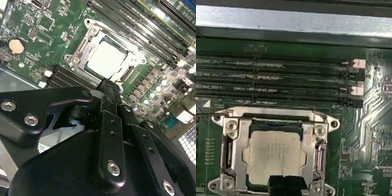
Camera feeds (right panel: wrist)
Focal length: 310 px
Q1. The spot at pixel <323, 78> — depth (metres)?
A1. 0.252

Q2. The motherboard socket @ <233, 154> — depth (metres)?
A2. 0.246

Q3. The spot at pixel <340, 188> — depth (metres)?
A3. 0.266

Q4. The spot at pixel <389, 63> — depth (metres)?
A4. 0.259

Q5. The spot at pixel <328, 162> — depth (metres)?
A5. 0.263

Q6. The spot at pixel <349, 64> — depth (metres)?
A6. 0.244

